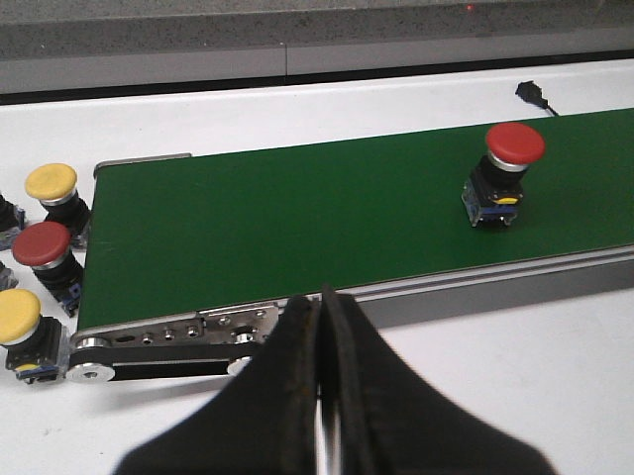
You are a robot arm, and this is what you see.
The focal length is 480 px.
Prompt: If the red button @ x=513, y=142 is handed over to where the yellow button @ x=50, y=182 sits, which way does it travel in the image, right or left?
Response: left

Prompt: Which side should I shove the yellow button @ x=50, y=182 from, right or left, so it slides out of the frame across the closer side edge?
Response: right

